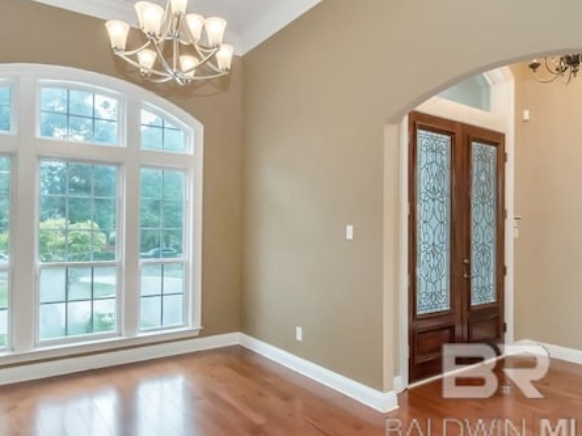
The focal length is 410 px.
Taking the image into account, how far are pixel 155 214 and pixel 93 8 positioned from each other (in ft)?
7.08

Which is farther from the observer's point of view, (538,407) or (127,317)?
(127,317)

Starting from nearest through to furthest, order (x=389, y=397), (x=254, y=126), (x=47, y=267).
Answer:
(x=389, y=397) < (x=47, y=267) < (x=254, y=126)

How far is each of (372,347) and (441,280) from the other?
46.1 inches

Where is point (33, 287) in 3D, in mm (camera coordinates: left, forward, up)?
(2432, 3690, -655)

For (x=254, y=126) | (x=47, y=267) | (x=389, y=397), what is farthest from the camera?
(x=254, y=126)

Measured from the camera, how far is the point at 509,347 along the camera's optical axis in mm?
4763

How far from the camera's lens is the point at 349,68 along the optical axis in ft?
11.7

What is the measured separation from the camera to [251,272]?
4.83 meters

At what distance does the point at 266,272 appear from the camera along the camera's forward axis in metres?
4.56

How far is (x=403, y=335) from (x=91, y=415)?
2.61 m

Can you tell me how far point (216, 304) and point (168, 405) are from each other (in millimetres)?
1707

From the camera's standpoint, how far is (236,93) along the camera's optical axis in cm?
499

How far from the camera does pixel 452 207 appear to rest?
415 centimetres

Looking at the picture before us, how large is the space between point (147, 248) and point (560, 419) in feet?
13.1

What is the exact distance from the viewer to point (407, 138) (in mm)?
3704

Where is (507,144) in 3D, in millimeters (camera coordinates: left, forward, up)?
(-2484, 4828, 840)

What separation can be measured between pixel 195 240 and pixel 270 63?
216 centimetres

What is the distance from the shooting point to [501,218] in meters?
4.78

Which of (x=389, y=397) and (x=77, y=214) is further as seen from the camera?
(x=77, y=214)

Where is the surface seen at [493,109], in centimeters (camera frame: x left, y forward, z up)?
(-236, 491, 127)

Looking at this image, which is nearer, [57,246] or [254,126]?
[57,246]

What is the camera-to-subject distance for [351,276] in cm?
352
